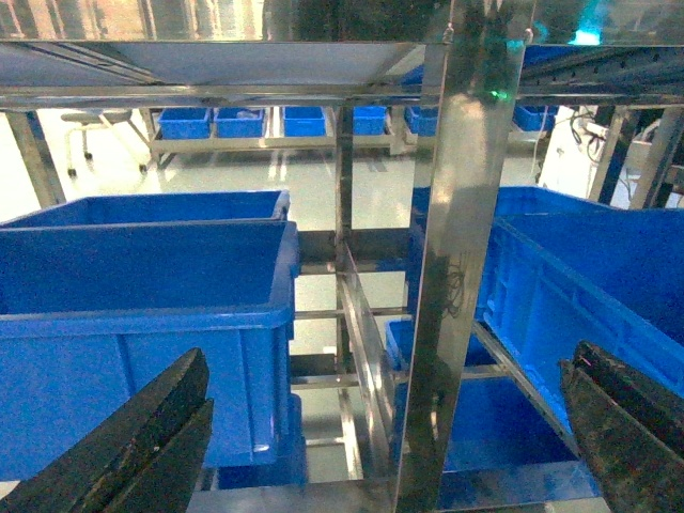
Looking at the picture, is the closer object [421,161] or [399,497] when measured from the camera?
[421,161]

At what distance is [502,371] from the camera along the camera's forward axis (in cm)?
65.6

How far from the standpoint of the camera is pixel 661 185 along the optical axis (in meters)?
1.011

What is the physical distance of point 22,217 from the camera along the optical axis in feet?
2.496

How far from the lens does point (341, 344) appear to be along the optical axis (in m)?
1.233

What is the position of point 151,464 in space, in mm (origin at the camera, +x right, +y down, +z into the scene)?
(-35, 35, 75)

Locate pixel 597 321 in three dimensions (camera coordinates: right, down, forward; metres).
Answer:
(0.228, 0.050, 0.398)

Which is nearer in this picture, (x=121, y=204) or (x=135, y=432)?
(x=135, y=432)

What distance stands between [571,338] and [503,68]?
338 millimetres

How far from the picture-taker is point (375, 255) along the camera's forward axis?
1110mm

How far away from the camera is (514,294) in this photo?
57.1cm

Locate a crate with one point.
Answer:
[140,310]

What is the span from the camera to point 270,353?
1.245 feet

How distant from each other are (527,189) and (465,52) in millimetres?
970

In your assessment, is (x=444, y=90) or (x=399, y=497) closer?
(x=444, y=90)

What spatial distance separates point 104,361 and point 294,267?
0.203 metres

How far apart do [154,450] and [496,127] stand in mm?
201

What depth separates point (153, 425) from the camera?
7.5cm
